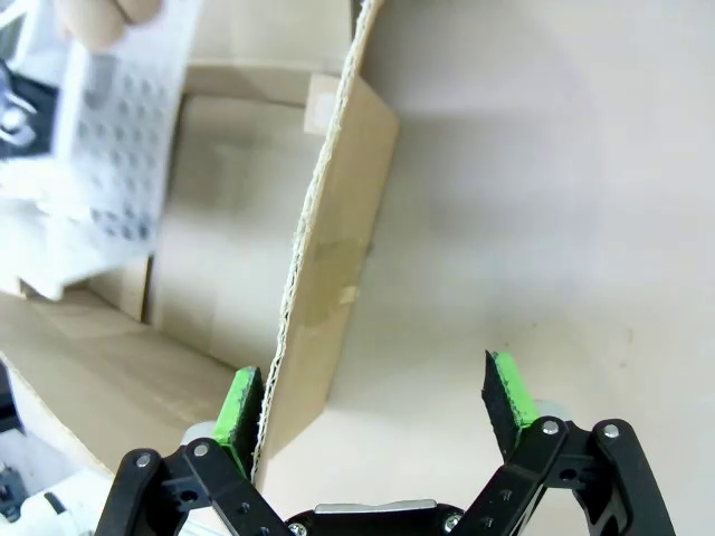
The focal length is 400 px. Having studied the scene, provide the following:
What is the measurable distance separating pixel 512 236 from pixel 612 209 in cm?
8.0

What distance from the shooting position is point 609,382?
0.854 feet

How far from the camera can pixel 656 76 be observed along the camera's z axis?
22.6cm

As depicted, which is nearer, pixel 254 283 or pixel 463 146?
pixel 463 146

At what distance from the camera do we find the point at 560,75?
254 millimetres

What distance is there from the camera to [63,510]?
0.506m

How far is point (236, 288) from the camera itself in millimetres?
359

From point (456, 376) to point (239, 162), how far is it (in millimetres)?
260

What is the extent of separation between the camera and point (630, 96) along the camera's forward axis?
0.775 ft

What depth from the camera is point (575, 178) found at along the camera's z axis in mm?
259

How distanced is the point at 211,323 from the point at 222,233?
0.087 m

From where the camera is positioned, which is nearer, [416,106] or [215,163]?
[416,106]

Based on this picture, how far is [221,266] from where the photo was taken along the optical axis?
36.2 centimetres

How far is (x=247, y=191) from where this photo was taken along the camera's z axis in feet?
1.137

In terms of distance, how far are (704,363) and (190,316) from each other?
1.524 feet

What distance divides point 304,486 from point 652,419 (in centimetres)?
31.9

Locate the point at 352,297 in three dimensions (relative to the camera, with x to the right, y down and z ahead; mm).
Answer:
(-5, 17, 315)

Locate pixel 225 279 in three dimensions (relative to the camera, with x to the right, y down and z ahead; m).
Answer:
(-0.123, 0.003, 0.363)

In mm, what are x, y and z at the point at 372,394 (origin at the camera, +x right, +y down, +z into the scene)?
(12, 97, 325)

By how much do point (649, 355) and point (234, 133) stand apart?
398 millimetres
